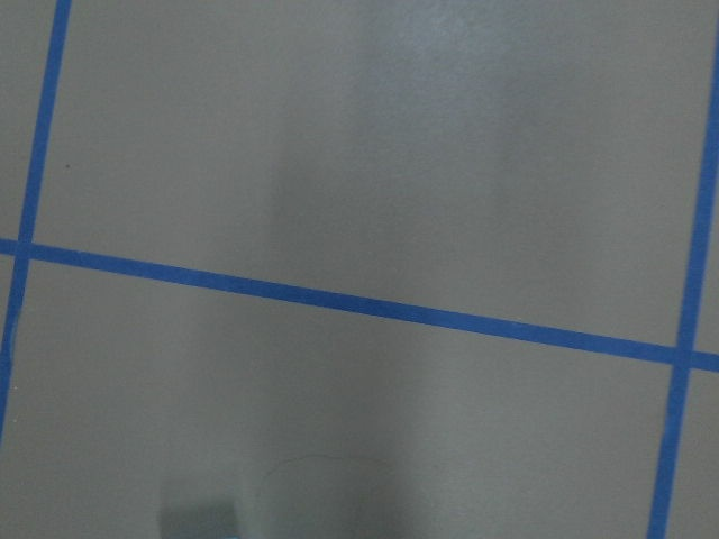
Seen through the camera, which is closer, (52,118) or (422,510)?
(422,510)

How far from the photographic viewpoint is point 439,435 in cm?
30.7

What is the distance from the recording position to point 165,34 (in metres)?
0.324

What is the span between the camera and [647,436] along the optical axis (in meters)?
0.297

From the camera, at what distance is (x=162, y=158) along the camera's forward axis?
32.3 centimetres

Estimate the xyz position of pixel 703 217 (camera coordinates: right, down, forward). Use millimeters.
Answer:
(197, -29, 296)

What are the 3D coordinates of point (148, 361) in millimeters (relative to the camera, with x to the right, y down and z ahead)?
(-131, 58, 322)

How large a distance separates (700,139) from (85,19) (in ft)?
1.250

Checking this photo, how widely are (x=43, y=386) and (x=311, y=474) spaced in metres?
0.179

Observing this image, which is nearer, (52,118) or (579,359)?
(579,359)

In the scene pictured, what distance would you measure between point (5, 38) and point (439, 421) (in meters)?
0.367

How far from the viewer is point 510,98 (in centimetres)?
30.6

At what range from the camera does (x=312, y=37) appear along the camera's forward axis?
0.317 metres

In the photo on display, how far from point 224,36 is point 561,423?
0.310 metres

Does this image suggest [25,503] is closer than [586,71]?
No

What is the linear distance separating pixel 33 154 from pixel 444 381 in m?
0.295

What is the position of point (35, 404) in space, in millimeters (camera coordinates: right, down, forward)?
(-205, 87, 327)

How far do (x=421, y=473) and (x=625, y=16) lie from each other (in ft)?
0.966

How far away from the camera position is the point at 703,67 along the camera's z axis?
298 mm

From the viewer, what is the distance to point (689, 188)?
29.7 cm

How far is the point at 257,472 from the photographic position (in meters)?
0.315
